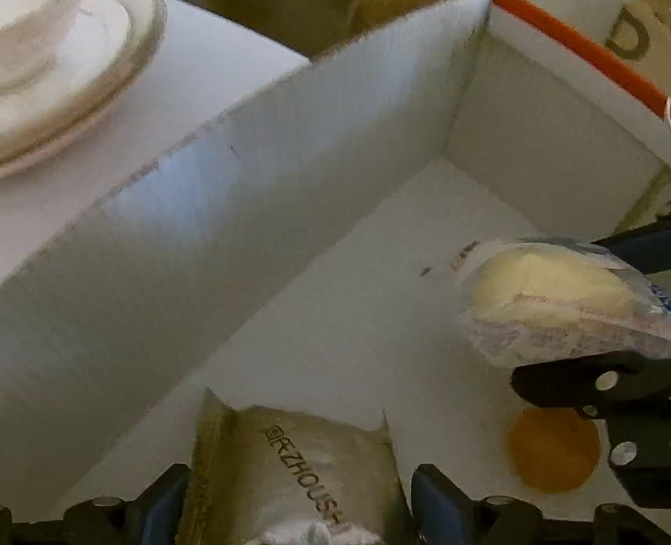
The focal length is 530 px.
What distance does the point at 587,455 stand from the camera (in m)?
0.18

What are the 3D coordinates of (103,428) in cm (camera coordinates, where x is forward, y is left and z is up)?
(17.6, 8.6, -5.6)

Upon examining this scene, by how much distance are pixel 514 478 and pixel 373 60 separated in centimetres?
16.9

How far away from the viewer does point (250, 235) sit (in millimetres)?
189

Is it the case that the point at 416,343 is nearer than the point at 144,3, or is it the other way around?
the point at 416,343

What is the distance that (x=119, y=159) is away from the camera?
272 millimetres

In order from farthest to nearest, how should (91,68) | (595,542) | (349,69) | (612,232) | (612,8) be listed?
(612,8)
(91,68)
(612,232)
(349,69)
(595,542)

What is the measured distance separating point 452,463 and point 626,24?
1.53m

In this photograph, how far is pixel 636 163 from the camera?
187 millimetres

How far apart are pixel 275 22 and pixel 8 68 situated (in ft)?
5.33

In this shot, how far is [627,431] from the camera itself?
0.354 ft

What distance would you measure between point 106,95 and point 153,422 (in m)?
0.17

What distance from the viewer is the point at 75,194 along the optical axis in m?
0.26

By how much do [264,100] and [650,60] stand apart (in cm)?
154.9

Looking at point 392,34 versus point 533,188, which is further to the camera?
point 533,188

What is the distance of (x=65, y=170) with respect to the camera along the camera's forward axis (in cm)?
26.5

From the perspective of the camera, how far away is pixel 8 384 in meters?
0.12

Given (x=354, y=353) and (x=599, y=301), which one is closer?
(x=599, y=301)

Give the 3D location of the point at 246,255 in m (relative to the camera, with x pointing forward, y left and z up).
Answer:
(0.195, 0.033, 0.007)

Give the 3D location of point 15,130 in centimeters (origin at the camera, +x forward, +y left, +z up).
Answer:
(22.0, 15.4, 7.6)

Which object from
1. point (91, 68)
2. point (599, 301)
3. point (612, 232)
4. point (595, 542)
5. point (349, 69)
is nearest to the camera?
point (595, 542)

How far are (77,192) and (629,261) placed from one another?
0.26 meters

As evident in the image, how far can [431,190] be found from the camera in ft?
0.90
